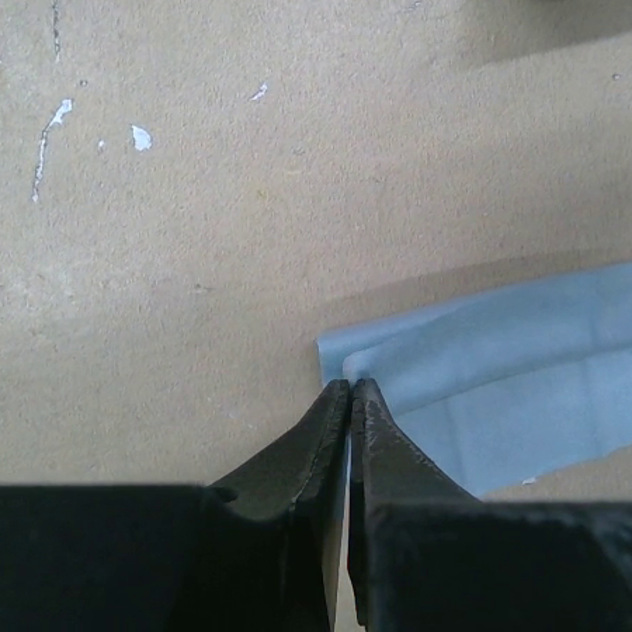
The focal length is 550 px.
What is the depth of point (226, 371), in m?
0.17
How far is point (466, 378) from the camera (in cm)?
17.6
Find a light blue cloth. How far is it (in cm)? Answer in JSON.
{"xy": [517, 382], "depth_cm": 18.4}
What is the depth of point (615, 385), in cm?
19.0
